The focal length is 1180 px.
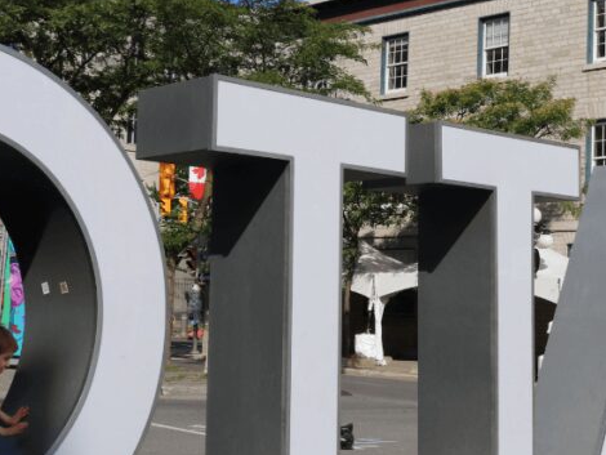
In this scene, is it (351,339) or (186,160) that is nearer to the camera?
(186,160)

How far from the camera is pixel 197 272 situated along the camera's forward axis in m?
30.3

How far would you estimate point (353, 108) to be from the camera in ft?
22.9

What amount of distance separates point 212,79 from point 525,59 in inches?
964

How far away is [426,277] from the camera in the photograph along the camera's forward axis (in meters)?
8.22

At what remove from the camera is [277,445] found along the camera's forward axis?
21.4 ft

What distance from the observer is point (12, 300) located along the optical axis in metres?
21.2

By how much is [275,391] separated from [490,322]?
184 centimetres

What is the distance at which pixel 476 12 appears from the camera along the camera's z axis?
1220 inches

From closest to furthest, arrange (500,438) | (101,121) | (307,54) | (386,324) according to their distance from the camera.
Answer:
(101,121)
(500,438)
(307,54)
(386,324)

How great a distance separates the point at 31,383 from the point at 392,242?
25667mm

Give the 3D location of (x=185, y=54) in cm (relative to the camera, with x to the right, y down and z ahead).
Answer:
(-259, -379, 2579)

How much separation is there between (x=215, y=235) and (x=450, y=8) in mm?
25654

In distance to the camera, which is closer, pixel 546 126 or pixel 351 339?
pixel 546 126

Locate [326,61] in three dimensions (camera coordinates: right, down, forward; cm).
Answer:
(57, -399, 2814)

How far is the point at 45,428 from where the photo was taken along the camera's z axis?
6134 millimetres

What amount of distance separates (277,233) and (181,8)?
19187mm

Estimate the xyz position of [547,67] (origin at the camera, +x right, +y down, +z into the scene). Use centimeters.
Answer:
(611, -400, 2929)

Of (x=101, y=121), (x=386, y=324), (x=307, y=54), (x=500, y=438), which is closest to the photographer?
(x=101, y=121)

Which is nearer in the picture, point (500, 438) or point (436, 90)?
point (500, 438)

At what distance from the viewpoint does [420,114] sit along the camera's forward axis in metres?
29.4

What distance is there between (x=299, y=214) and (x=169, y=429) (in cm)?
830

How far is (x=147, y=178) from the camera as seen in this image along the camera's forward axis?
40614 mm
